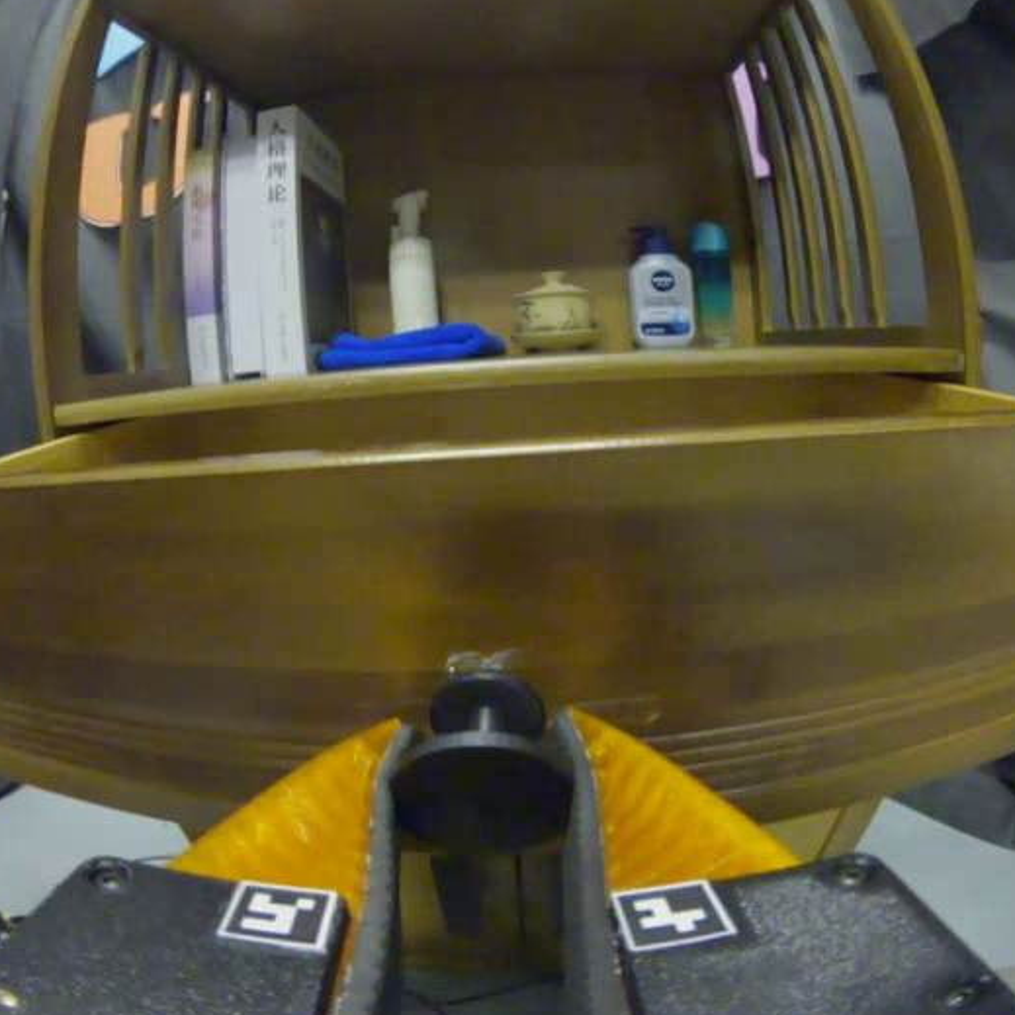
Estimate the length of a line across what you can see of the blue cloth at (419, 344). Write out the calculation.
Real size ≈ 14.0 cm
Endpoints: (322, 353), (494, 338)
Size in pixels = √((494 − 322)² + (353 − 338)²) = 173 px
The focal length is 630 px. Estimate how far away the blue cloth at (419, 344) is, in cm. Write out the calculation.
Distance from the camera = focal length × real size / size in pixels = 630 × 14.0 / 173 = 51.0 cm
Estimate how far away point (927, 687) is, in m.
0.142
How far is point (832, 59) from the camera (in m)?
0.326
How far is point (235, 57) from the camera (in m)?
0.439
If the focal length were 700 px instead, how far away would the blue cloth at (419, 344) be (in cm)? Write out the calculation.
Distance from the camera = focal length × real size / size in pixels = 700 × 14.0 / 173 = 56.6 cm
